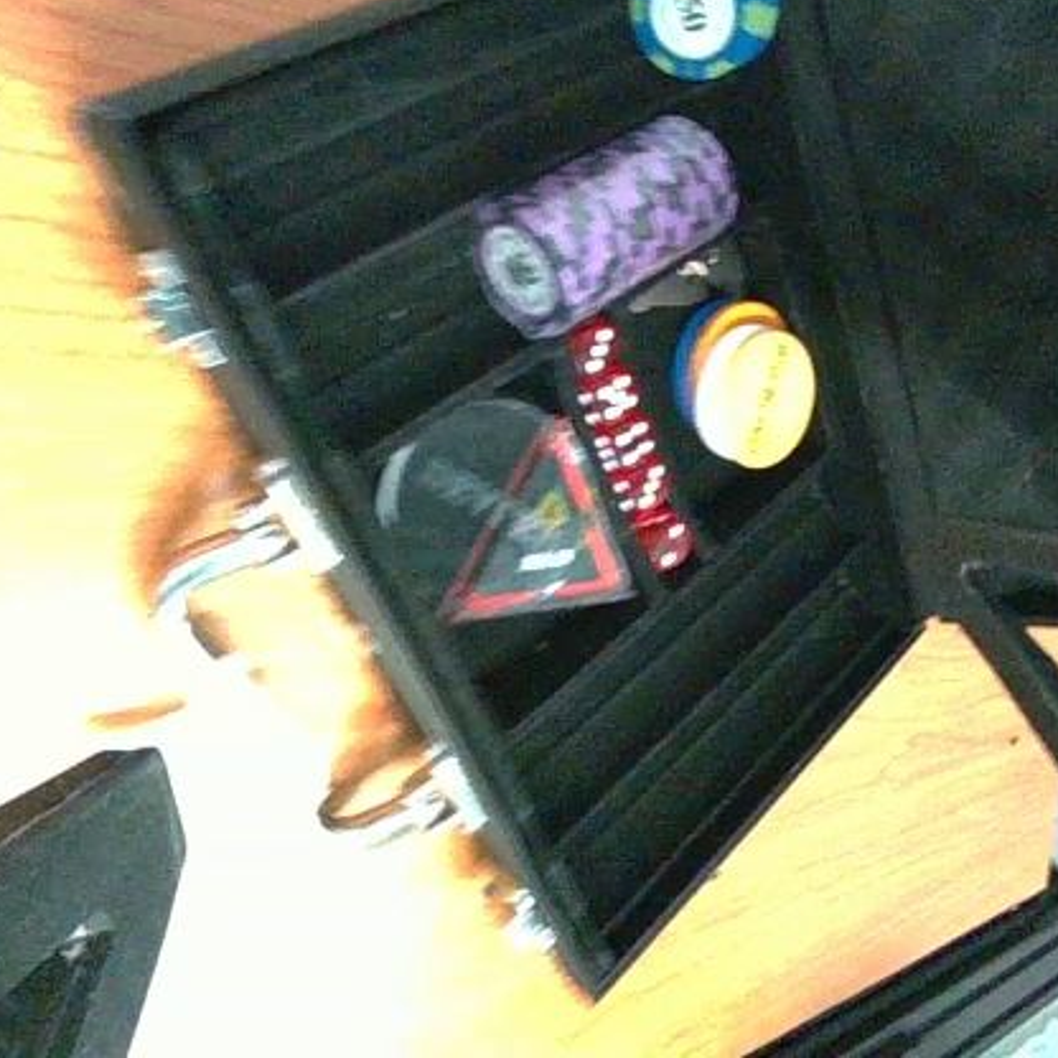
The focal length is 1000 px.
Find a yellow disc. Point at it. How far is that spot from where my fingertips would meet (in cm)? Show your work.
Where the fingertips would meet: at (634, 811), depth ~ 9.5 cm
Yellow disc: at (769, 390), depth ~ 34.7 cm
Ahead = object depth - fingertip depth = 34.7 - 9.5 = 25.2 cm
Right of the fingertips ~ 4.9 cm
Down from the fingertips ~ -5.6 cm
Total distance = sqrt(ahead**2 + right**2 + down**2) = sqrt(25.2**2 + 4.9**2 + (-5.6)**2) = 26.3 cm
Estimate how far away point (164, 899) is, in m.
0.09
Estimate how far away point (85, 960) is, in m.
0.08
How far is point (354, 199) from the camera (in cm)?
25.8
